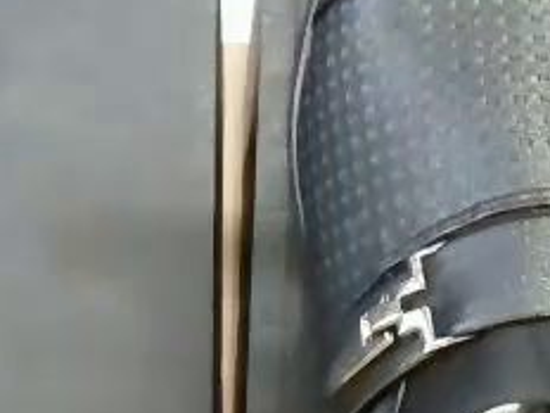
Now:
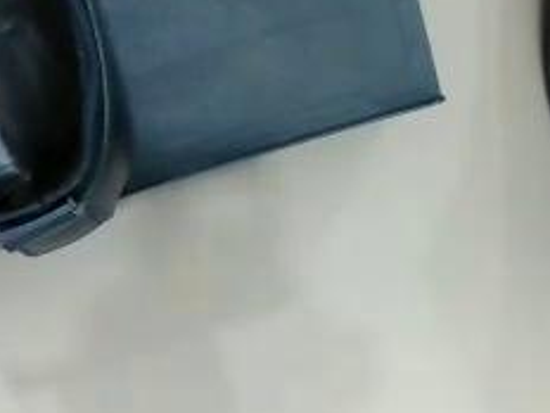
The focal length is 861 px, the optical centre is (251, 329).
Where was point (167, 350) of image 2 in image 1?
out of view
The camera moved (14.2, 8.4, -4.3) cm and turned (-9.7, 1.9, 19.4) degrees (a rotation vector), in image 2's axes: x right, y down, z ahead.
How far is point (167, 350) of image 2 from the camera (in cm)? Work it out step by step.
In image 1: out of view, so can't triangulate
Depth ≈ 38.8 cm
